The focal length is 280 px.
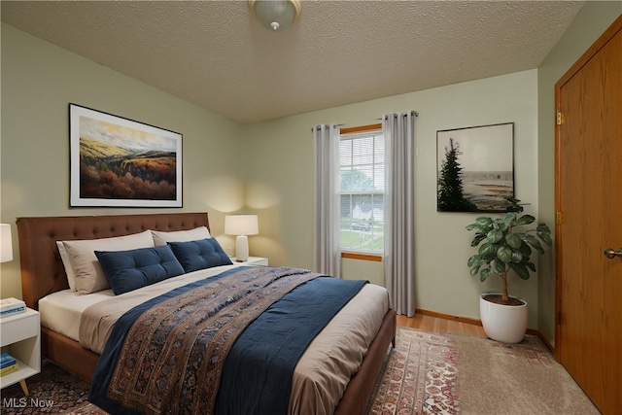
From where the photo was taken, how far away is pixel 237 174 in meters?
4.51

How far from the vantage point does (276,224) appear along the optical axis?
4359 millimetres

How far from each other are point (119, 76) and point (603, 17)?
3966 millimetres

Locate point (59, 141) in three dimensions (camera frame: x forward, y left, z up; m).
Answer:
(2.46, 2.19, 0.58)

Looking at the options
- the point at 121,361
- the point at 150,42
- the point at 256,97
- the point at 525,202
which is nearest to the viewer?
the point at 121,361

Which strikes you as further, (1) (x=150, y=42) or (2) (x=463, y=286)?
(2) (x=463, y=286)

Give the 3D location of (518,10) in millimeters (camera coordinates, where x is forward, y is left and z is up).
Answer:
(2020, -1489, 1416)

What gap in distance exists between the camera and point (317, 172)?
393cm

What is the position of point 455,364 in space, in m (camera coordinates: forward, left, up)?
(2.29, -1.17, -1.28)

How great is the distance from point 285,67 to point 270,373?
103 inches

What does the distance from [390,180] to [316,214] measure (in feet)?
3.61

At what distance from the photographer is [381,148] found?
3.66 metres

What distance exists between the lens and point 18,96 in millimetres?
2215

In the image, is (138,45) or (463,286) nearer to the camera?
(138,45)

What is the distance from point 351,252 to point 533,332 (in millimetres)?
2066

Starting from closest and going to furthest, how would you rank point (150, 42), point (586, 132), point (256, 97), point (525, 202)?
point (586, 132)
point (150, 42)
point (525, 202)
point (256, 97)

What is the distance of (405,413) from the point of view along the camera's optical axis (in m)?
1.75

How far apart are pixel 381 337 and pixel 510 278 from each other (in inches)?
72.4

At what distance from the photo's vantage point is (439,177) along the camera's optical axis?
10.7 feet

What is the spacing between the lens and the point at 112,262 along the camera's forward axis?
2.25 meters

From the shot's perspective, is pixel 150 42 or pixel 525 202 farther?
pixel 525 202

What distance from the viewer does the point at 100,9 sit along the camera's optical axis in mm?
2012

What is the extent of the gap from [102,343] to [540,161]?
12.9 feet
